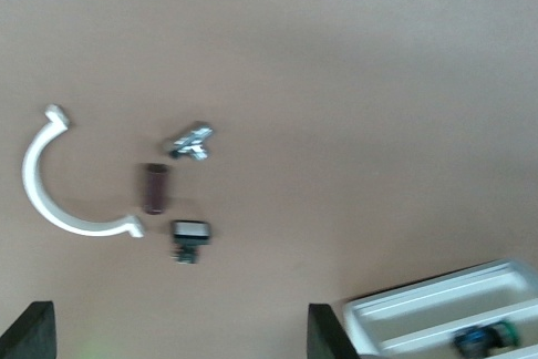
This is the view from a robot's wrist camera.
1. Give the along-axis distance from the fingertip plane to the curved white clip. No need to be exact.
~40 cm
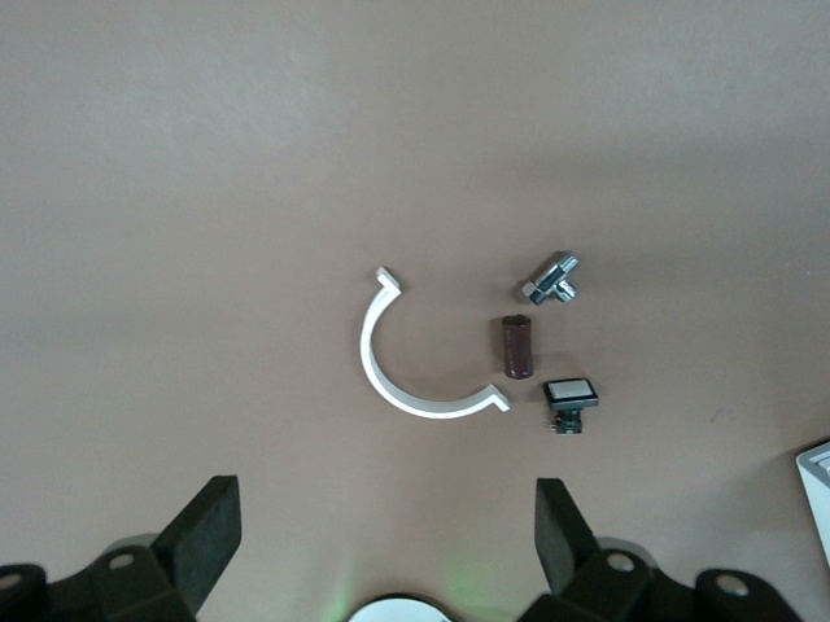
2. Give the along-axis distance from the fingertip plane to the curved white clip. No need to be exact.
~37 cm
